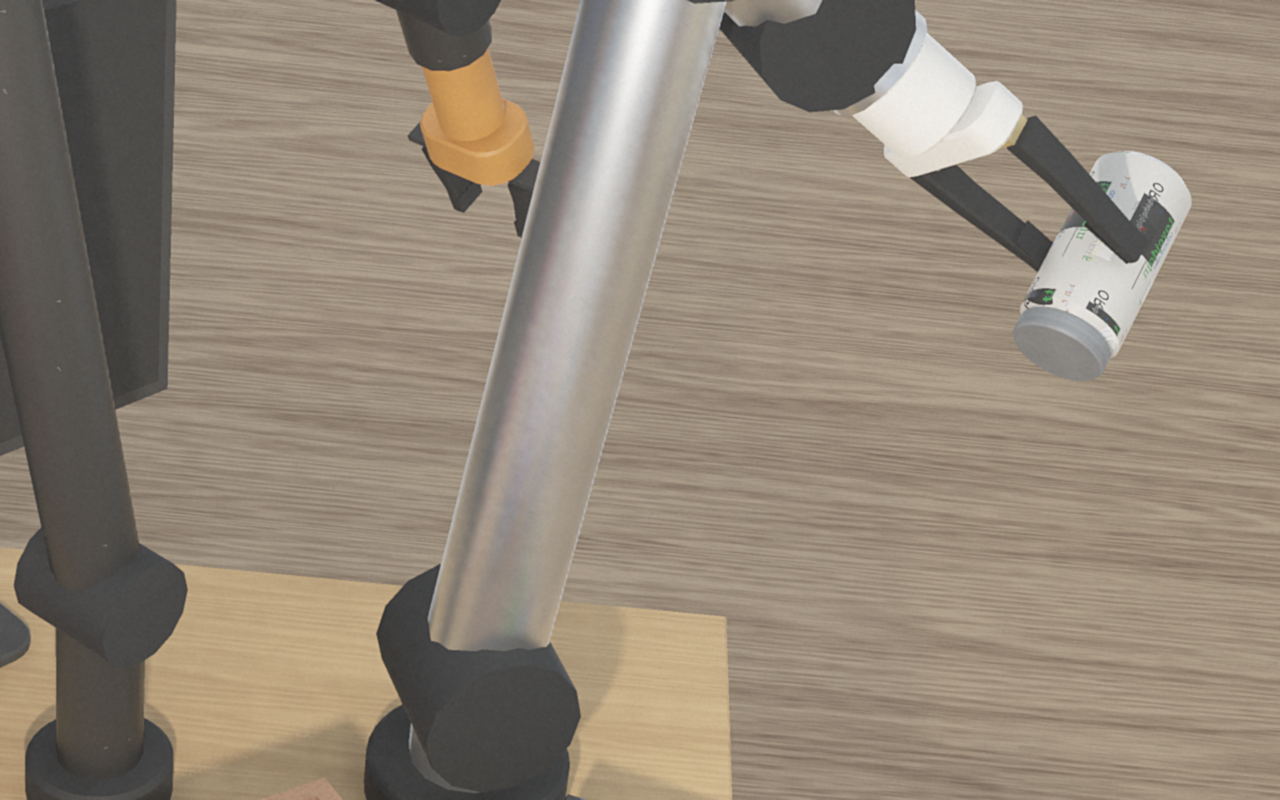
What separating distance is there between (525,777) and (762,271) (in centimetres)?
222.7

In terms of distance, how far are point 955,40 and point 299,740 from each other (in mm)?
3044

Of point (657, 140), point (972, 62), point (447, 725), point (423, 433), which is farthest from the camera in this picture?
point (972, 62)

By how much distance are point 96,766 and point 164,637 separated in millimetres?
105

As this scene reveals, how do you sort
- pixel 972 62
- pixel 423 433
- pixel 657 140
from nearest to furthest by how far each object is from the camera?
pixel 657 140 < pixel 423 433 < pixel 972 62

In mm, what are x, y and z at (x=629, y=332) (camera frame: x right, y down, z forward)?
(-6, -40, 1606)

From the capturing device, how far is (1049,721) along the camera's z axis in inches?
123.07

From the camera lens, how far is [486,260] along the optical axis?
151.64 inches

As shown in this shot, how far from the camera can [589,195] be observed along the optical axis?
1.539m

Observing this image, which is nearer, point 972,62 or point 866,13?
point 866,13

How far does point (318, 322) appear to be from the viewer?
366.3 centimetres

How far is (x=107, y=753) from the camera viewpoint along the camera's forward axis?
1.719m

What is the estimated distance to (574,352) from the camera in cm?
159.0

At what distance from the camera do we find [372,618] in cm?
195.6

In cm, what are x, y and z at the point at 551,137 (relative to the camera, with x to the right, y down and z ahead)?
(-5.1, -15.1, 155.3)

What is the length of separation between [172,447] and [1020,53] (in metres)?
1.885

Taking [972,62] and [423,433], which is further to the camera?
[972,62]

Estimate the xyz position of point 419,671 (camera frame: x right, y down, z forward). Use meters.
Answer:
(-0.140, 0.172, 1.715)

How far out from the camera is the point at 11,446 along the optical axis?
1.886 metres

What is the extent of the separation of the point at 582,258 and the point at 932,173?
29.8 centimetres

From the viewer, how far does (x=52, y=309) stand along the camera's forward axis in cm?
149.5

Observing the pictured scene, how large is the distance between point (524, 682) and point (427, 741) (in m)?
0.071
